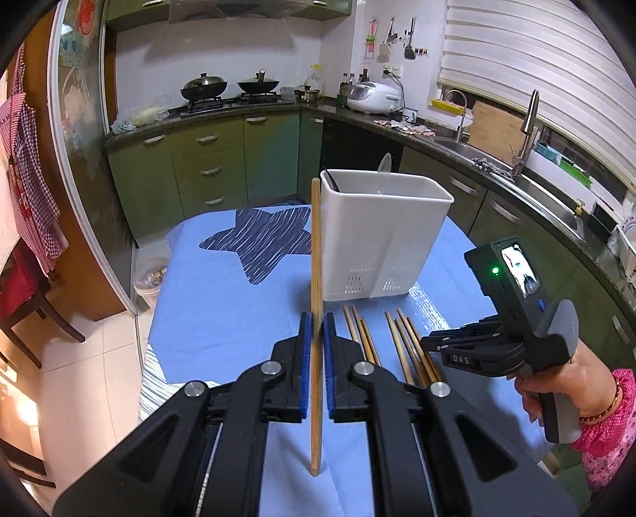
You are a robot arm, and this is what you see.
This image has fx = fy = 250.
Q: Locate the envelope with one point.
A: Can't see any envelope
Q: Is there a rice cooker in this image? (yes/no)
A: Yes
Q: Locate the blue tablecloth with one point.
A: (223,314)
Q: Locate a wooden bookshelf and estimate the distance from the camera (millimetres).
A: Can't see any wooden bookshelf
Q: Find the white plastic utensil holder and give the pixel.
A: (378,239)
